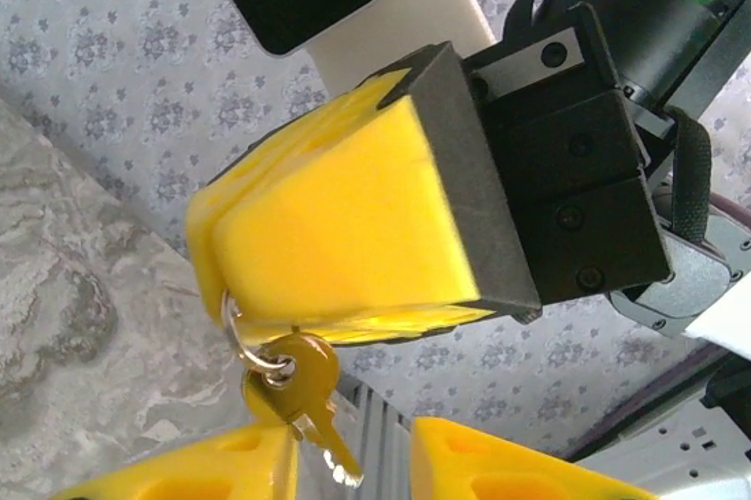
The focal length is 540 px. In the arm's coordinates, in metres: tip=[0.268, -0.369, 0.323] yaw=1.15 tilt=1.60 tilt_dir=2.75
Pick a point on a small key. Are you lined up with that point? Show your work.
Small key: at (293, 400)
Going straight down, the gripper lands at: (352, 446)
Error right in the picture ≈ -0.016 m
Error up in the picture ≈ -0.004 m
Picture right, in the arm's axes = (cos(yaw), sin(yaw)) = (cos(1.15), sin(1.15)) = (0.408, 0.913)
Picture up, in the arm's axes = (-sin(yaw), cos(yaw)) = (-0.913, 0.408)
Move = error right · picture right + error up · picture up = -0.016 · (0.408, 0.913) + (-0.004) · (-0.913, 0.408) = (-0.003, -0.016) m
Goal = tip + move = (0.268, -0.369) + (-0.003, -0.016) = (0.265, -0.385) m
Distance to move = √((-0.003)² + (-0.016)²) = 0.016 m
Lined up (within 0.02 m)? 0.016 < 0.02, so yes
